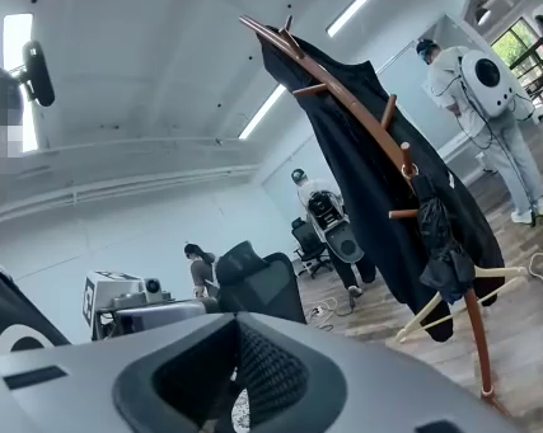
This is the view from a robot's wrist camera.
Query: What is the distance between the camera and pixel 106,103?
Result: 6.3 ft.
Query: What is the distance between the camera and pixel 397,239?
Result: 1.6 ft.
Query: What is the distance between the camera and pixel 104,67?
Result: 5.0 ft.
Query: What is the distance between the camera and pixel 149,161?
Result: 9.5 ft.
